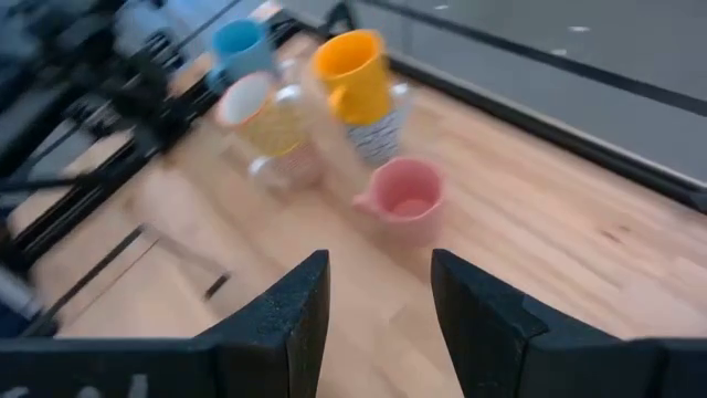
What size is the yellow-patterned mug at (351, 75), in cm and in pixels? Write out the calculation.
Real size ≈ 11.7 cm
Opposite edges: (345, 34), (359, 124)
Size in pixels = sqrt((359 - 345)^2 + (124 - 34)^2) = 91 px
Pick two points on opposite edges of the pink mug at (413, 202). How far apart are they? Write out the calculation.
Real size ≈ 10.9 cm
Opposite edges: (374, 172), (441, 224)
Size in pixels = sqrt((441 - 374)^2 + (224 - 172)^2) = 85 px
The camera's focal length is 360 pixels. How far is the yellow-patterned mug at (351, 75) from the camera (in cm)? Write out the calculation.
Distance = focal length * real size / size in pixels = 360 * 11.7 / 91 = 46.3 cm
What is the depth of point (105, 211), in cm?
70.0
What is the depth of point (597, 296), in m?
0.410
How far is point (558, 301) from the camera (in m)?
0.419
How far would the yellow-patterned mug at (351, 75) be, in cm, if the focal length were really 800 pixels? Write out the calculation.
Distance = focal length * real size / size in pixels = 800 * 11.7 / 91 = 102.9 cm
